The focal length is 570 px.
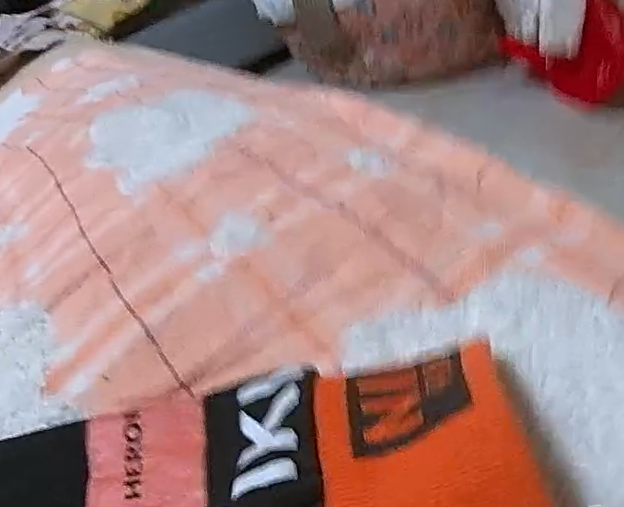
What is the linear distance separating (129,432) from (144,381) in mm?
19

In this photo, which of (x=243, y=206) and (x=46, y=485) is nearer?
(x=46, y=485)

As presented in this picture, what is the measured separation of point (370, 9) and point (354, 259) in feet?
3.688

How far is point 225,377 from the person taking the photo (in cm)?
17.1

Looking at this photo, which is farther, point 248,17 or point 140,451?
point 248,17

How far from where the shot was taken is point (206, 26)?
4.490 ft

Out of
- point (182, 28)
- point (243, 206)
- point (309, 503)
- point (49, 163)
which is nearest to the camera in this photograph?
point (309, 503)

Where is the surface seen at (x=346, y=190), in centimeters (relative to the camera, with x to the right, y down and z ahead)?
(1.3, -2.5, 22.1)

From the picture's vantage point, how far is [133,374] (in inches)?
7.08

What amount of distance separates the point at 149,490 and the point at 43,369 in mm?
76

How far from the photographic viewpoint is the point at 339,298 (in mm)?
182

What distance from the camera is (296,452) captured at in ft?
0.423

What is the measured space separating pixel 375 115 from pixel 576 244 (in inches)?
4.83

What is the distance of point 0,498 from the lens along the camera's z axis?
15.3cm

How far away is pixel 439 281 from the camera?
17.7 centimetres

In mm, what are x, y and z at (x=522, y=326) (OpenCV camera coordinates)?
(61, 20, 156)

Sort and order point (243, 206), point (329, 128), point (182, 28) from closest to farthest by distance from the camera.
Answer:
1. point (243, 206)
2. point (329, 128)
3. point (182, 28)

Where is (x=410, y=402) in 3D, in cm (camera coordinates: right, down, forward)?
(2.3, 3.5, 12.8)

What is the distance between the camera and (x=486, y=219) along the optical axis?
0.194m

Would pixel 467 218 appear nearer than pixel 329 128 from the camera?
Yes

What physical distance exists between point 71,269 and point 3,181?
186mm

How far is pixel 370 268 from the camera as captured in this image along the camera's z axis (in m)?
0.188

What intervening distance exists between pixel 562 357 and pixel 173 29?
4.657ft
